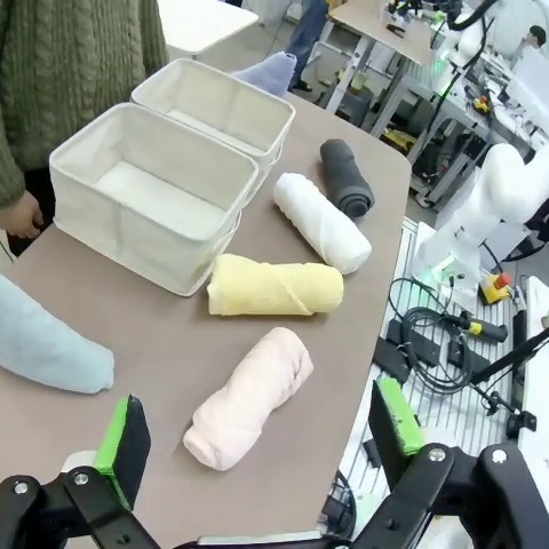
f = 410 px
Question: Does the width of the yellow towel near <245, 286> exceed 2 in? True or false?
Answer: true

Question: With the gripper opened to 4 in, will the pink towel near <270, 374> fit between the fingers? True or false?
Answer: true

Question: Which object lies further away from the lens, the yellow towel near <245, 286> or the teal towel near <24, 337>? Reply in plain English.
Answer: Comparing the teal towel near <24, 337> and the yellow towel near <245, 286>, the more distant object is the yellow towel.

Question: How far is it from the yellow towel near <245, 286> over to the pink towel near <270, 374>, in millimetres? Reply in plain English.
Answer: From the yellow towel near <245, 286> to the pink towel near <270, 374> it is 139 mm.

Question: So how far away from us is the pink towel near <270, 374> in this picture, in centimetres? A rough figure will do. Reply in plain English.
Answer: Relative to the camera, the pink towel near <270, 374> sits at a depth of 53 cm.

